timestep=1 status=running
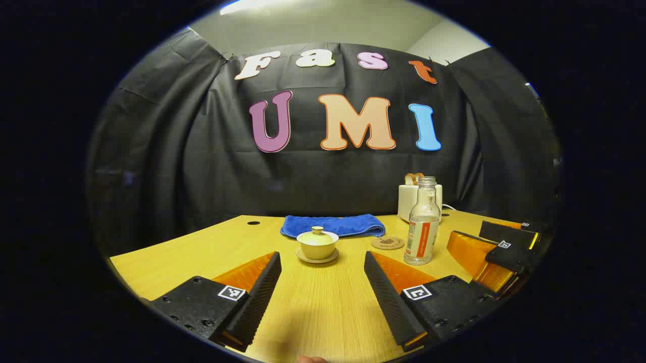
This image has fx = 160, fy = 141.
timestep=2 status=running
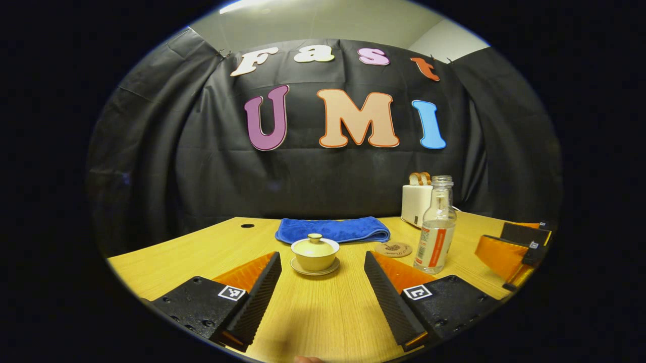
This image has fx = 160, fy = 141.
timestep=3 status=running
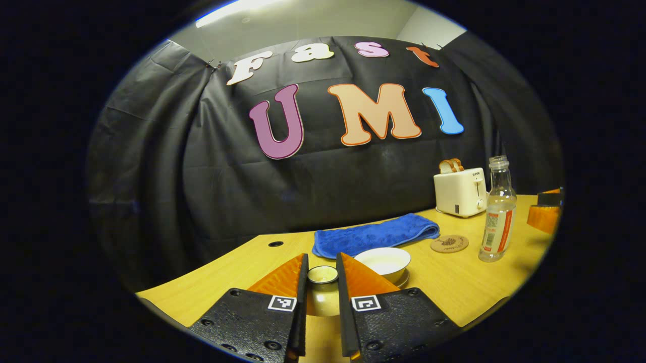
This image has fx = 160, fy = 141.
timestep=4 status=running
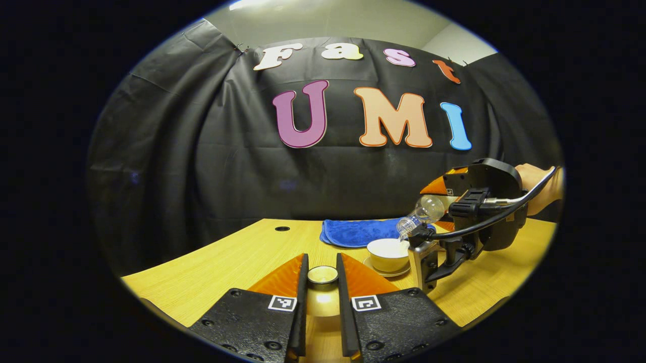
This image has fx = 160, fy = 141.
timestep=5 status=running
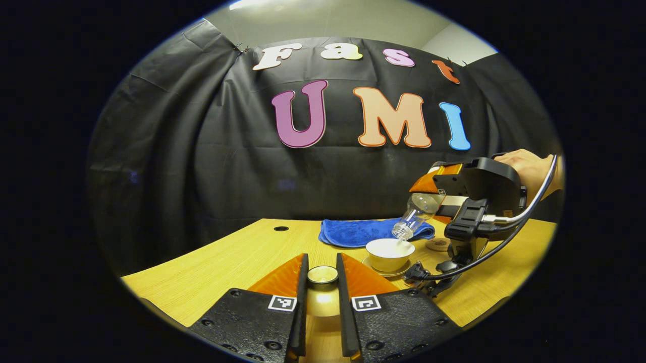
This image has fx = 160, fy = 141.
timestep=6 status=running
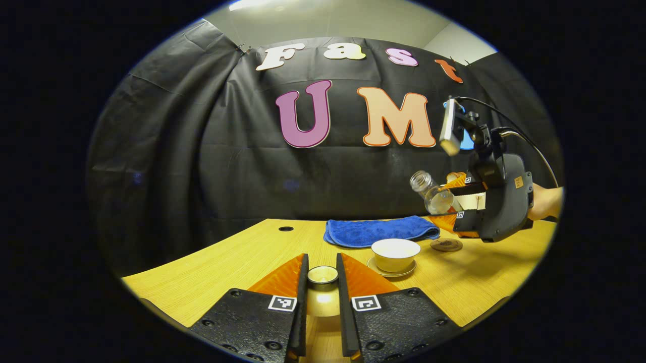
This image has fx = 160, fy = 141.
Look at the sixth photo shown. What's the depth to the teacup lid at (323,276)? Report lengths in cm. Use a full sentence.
The depth of the teacup lid at (323,276) is 10.4 cm.
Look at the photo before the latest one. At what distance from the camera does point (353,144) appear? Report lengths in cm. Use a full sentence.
By my estimate, point (353,144) is 61.1 cm from the camera.
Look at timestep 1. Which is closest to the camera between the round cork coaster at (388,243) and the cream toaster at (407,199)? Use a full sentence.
Of the round cork coaster at (388,243) and the cream toaster at (407,199), the one in front from the camera's view is the round cork coaster.
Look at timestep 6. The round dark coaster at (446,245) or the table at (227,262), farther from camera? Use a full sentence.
Given the round dark coaster at (446,245) and the table at (227,262), the farther one from the lens is the round dark coaster.
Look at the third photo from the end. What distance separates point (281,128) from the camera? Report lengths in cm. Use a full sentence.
Measured from the camera, point (281,128) is 63.7 cm away.
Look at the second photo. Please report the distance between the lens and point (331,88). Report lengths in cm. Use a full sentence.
From where the picture was taken, point (331,88) is about 60.6 cm away.
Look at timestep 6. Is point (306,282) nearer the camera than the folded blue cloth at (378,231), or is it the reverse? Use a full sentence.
Checking point (306,282) against the folded blue cloth at (378,231), the one with less depth is point (306,282).
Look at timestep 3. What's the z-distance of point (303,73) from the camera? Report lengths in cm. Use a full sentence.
The z-distance from the camera to point (303,73) is 56.8 cm.
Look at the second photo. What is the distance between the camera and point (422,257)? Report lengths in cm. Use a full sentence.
Along the camera's viewing axis, point (422,257) is 20.5 cm out.
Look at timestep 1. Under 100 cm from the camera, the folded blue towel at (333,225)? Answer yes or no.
Yes.
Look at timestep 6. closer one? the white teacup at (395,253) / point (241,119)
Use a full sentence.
Comparing how far the white teacup at (395,253) and point (241,119) are from the camera, the nearer is the white teacup at (395,253).
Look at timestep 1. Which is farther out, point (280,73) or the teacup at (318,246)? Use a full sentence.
Between point (280,73) and the teacup at (318,246), the more distant from the lens is point (280,73).
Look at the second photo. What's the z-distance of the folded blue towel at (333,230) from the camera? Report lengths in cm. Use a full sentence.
By my estimate, the folded blue towel at (333,230) is 44.6 cm from the camera.
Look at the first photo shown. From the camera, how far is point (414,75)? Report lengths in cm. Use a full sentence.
Point (414,75) appears at a camera distance of 63.8 cm.
